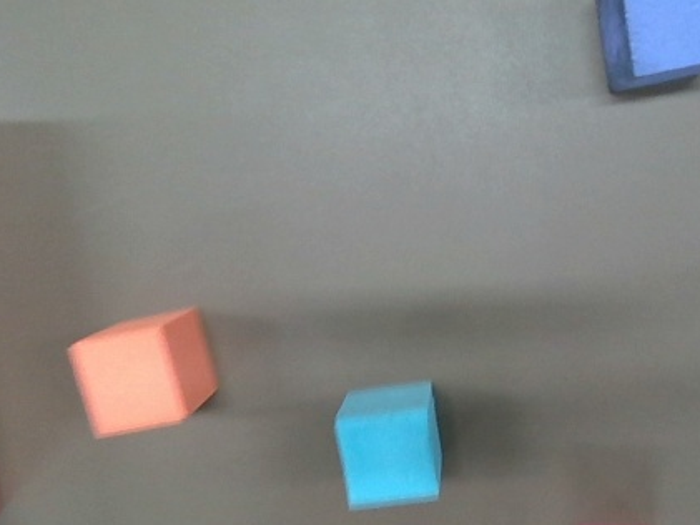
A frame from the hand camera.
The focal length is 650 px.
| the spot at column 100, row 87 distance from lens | 0.458 metres |
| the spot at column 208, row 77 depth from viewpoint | 0.446 metres |
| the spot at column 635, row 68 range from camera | 0.351 metres |
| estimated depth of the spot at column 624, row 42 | 0.357 metres |
